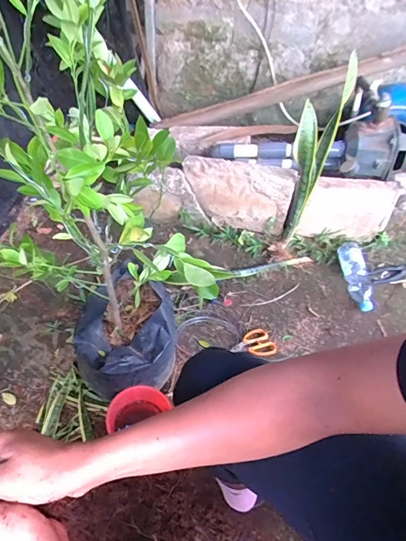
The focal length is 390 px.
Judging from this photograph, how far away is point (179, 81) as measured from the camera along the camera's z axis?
69.29 inches

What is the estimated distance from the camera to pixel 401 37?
143.3 cm

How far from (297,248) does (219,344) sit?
468 mm

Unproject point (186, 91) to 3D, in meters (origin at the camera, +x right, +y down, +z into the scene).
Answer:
(-0.076, -0.784, 1.774)

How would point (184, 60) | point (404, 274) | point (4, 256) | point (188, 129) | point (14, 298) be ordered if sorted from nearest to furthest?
point (4, 256) < point (14, 298) < point (404, 274) < point (188, 129) < point (184, 60)

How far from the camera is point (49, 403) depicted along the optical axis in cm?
95.6

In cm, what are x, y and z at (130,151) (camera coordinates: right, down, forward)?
(-7.8, -12.6, 42.1)

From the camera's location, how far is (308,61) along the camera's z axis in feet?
5.250

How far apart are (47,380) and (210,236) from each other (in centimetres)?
73.9

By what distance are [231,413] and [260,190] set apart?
1.007 meters

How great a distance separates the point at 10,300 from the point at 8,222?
0.475m

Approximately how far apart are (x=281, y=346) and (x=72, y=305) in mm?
650

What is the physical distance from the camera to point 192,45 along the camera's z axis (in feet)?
5.537

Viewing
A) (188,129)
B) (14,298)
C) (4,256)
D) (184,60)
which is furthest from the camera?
(184,60)

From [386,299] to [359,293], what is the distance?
0.258ft

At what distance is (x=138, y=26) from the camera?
4.817 feet

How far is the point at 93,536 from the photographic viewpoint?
760 mm

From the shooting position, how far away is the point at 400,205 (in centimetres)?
128.3

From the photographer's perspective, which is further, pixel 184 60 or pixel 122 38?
pixel 184 60

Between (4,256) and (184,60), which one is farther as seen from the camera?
(184,60)

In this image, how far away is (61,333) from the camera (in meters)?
1.084

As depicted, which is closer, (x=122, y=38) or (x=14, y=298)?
(x=14, y=298)

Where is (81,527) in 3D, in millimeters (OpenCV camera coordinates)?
(-254, 542, 769)
